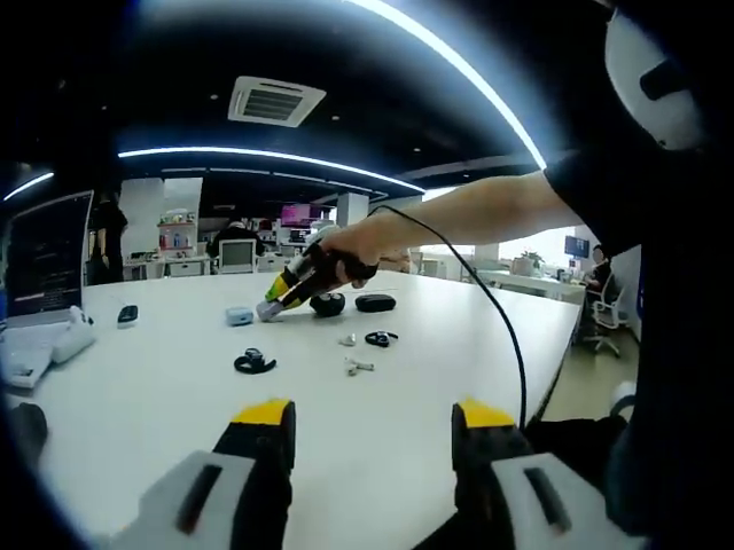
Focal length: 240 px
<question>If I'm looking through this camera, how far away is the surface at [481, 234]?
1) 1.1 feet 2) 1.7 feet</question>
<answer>1)</answer>
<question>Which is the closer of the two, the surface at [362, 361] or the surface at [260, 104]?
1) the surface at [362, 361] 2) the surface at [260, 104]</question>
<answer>1)</answer>
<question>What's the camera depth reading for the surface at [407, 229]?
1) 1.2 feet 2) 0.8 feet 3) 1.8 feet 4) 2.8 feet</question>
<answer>1)</answer>
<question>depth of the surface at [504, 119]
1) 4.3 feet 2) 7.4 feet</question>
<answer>2)</answer>
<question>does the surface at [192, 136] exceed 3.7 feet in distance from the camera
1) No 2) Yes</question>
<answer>2)</answer>
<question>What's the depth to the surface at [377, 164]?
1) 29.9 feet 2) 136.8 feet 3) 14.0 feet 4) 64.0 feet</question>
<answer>3)</answer>
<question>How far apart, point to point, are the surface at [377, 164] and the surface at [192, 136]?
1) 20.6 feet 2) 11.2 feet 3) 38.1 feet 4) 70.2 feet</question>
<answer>2)</answer>
